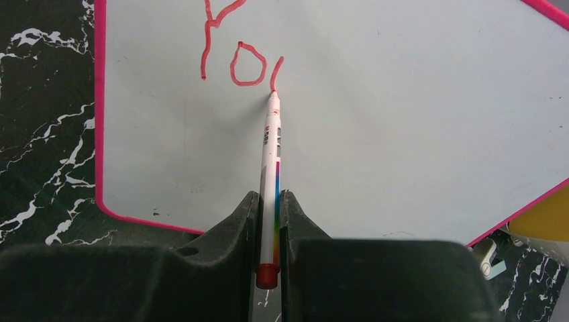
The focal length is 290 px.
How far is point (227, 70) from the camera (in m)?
0.19
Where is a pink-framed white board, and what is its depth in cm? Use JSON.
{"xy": [421, 84], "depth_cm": 20.2}
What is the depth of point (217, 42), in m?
0.18
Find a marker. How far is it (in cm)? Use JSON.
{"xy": [269, 191], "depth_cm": 13.9}
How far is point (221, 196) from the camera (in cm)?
27.1
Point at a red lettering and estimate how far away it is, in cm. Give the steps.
Position in the image: (241, 45)
Opposite edges: (241, 85), (255, 49)
Size in the image = √((255 − 241)² + (85 − 49)²) = 39 px
Actual size ≈ 2.5 cm
Depth = focal length × actual size / size in the image = 290 × 2.5 / 39 = 18.6 cm
